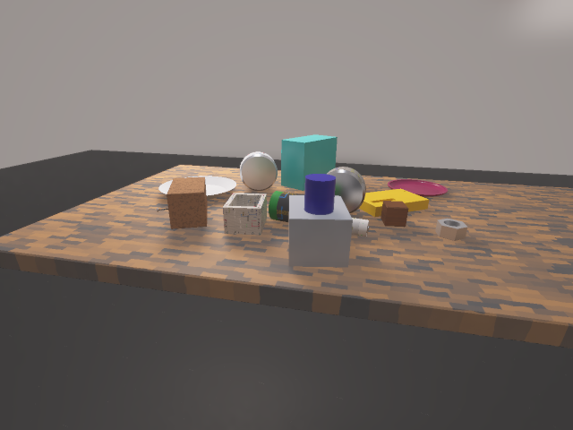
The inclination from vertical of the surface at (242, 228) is 0°.
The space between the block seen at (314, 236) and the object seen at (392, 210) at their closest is 97 millimetres.
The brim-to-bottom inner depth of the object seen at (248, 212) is 38 millimetres.
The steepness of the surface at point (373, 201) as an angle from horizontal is 1°.
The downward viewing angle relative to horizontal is 21°.
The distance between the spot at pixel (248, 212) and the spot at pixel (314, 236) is 135 millimetres.
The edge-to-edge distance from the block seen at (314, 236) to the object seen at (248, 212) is 43 millimetres.
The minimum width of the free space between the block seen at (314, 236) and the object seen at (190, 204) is 140 millimetres.
